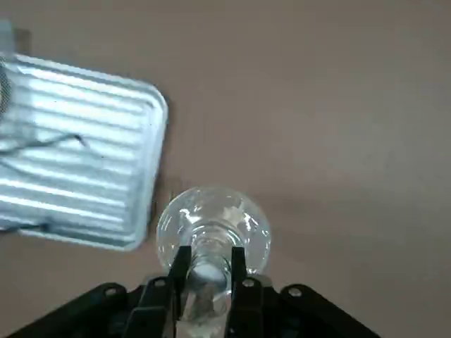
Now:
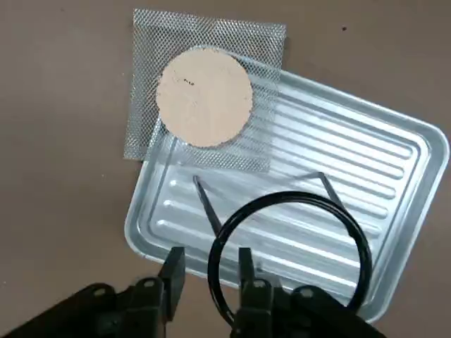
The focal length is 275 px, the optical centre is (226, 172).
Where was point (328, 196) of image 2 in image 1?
[86, 152]
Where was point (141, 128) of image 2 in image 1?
out of view
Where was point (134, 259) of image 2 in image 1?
out of view
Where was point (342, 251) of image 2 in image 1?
[106, 194]
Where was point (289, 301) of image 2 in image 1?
on the gripper
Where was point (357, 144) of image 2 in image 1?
[100, 107]
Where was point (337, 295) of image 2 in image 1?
[110, 230]
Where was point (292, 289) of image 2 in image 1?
[71, 229]
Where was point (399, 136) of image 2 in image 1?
[131, 97]
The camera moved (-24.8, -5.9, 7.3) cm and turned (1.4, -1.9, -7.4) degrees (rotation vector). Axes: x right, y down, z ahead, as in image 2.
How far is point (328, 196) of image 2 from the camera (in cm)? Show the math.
In image 1: (86, 152)
Lens distortion: small
Without the rotation = (86, 152) rotated by (-1.4, 1.9, 7.4) degrees = (101, 142)
Parallax in x = 101 - 328 = -227 px
Pixels from centre = 101 - 226 = -125 px
Depth = (focal length × move right - pixels from centre × move ahead) / parallax = (275 × (-24.8) - (-125) × 7.3) / (-227) = (-6820 - (-912.5)) / (-227) = -5907.5 / (-227) = 26.0 cm
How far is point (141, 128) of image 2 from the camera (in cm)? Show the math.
In image 1: out of view, so can't triangulate
Depth ≈ 24.4 cm
